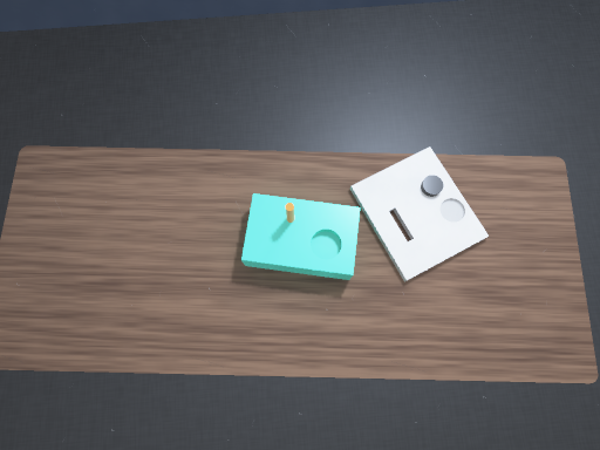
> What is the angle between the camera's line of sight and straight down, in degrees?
Approx. 15°.
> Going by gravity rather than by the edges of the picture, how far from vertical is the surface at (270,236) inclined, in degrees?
Approx. 90°.
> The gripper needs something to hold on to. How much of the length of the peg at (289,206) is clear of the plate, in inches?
Approx. 1.6 in.
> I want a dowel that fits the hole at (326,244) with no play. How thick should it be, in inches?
Approx. 1.2 in.
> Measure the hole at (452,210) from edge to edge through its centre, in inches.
Approx. 1.0 in.
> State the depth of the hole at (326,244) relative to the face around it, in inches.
Approx. 0.4 in.
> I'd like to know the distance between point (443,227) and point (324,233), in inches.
Approx. 5.0 in.
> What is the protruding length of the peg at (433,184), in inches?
Approx. 0.3 in.
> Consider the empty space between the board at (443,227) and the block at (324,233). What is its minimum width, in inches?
Approx. 0.4 in.
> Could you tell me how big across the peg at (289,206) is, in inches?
Approx. 0.3 in.
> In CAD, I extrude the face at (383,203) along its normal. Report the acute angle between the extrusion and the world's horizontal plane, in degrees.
Approx. 90°.
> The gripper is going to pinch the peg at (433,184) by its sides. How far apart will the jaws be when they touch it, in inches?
Approx. 0.9 in.
